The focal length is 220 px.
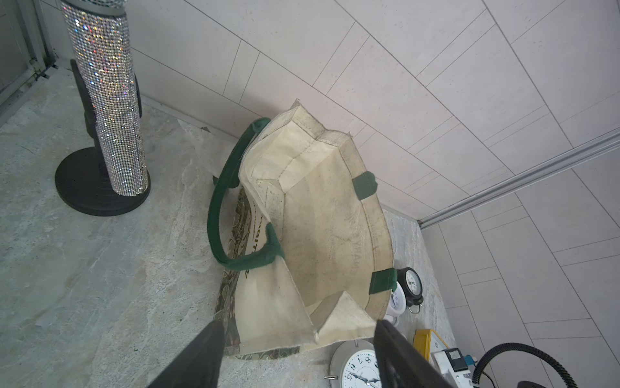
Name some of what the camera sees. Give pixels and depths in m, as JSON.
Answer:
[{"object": "glittery microphone", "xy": [107, 100], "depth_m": 0.191}, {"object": "canvas bag", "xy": [319, 218], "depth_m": 0.428}]

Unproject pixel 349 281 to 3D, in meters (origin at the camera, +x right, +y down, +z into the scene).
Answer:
(0.073, 0.118, 0.339)

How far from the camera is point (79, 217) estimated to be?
30.7 cm

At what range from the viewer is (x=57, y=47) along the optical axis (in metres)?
0.378

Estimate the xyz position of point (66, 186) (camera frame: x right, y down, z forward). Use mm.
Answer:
(-334, -20, 304)

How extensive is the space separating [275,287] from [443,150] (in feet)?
2.019

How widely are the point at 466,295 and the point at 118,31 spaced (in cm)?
97.9

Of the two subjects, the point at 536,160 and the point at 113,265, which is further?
the point at 536,160

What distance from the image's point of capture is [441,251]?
81.9 cm

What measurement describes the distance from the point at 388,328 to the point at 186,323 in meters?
0.346

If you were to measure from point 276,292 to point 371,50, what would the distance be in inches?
16.81

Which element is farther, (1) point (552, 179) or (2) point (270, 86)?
(1) point (552, 179)

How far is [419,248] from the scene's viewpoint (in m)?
0.809

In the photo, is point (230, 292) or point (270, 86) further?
point (270, 86)

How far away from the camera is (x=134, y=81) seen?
198mm

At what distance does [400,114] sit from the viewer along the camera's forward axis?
518 mm

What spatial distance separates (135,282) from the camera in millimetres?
309

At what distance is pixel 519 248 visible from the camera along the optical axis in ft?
2.110
